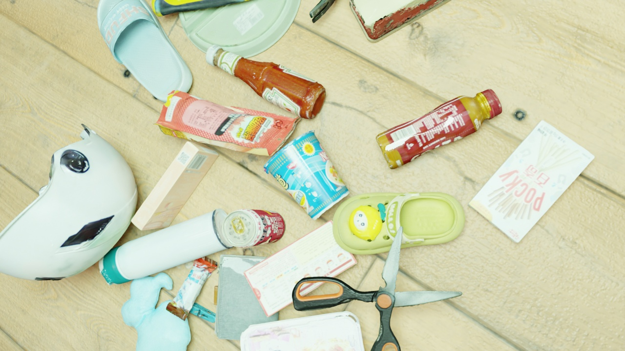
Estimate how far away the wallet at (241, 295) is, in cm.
70.9
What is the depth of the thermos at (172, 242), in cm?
73.4
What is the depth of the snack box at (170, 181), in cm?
72.8
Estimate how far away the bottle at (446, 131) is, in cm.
64.8
